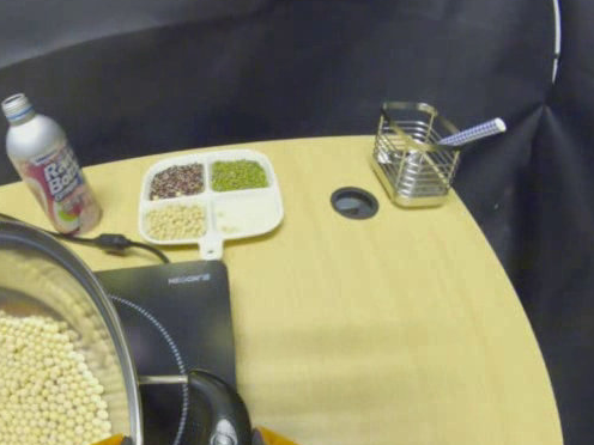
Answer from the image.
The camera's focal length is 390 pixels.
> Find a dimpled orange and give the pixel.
I can't answer that: there isn't a dimpled orange in the photo.
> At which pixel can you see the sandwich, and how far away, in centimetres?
I can't spot any sandwich.
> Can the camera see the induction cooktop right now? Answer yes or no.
yes
